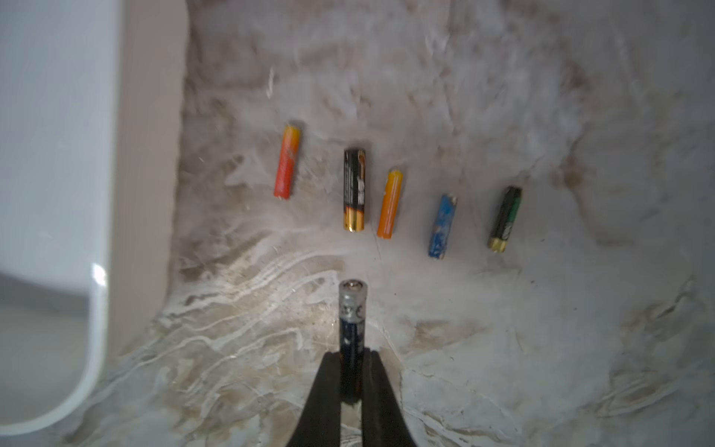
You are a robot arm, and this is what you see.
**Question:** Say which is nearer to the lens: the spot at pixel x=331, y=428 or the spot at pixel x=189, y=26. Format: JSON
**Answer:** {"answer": "spot at pixel x=331, y=428"}

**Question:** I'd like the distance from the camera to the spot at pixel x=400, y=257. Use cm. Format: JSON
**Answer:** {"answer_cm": 18.1}

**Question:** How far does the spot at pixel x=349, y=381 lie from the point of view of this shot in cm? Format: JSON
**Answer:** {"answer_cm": 8.9}

